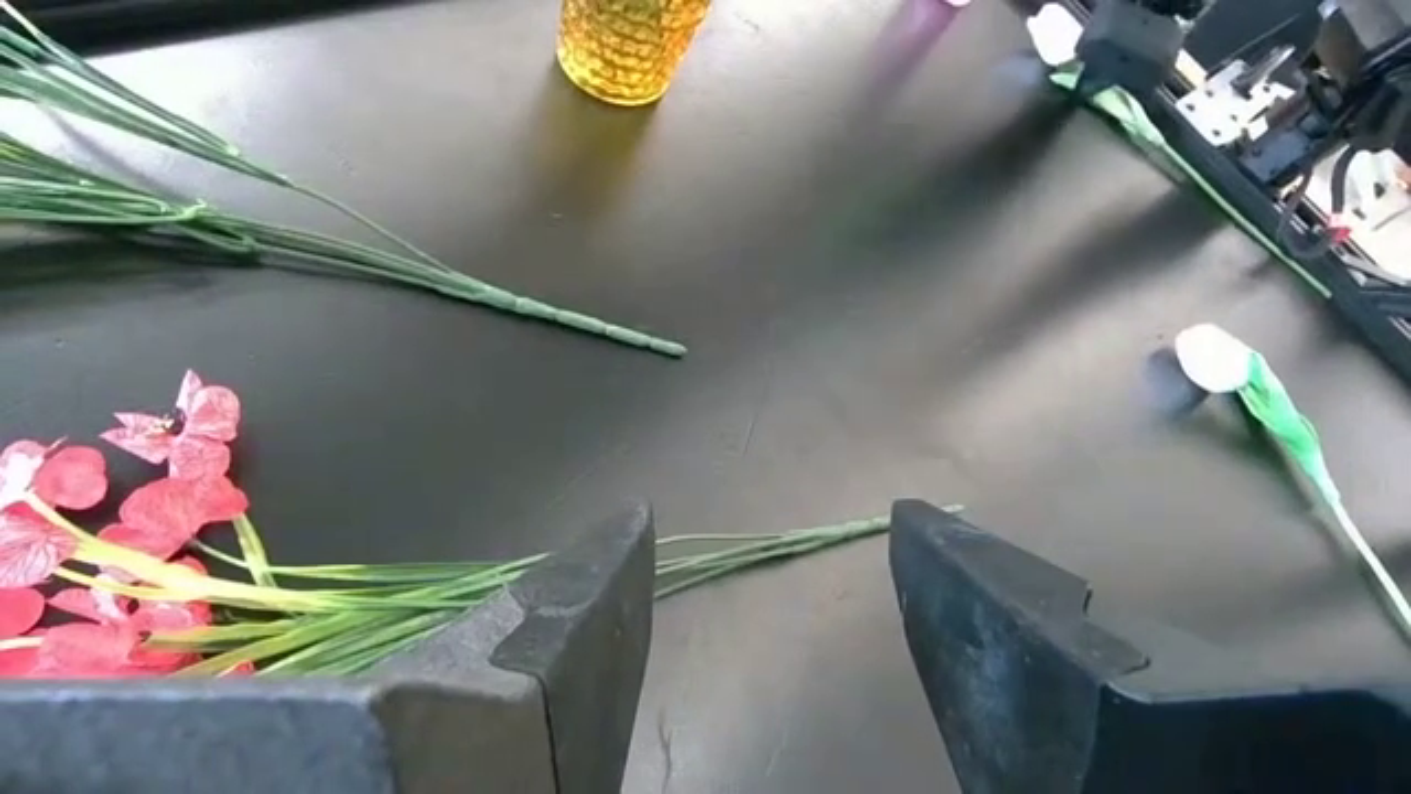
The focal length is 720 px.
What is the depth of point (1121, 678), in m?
0.057
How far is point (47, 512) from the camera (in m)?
0.197
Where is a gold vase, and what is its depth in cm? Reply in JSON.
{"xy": [625, 36], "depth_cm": 34.1}
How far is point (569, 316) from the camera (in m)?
0.301
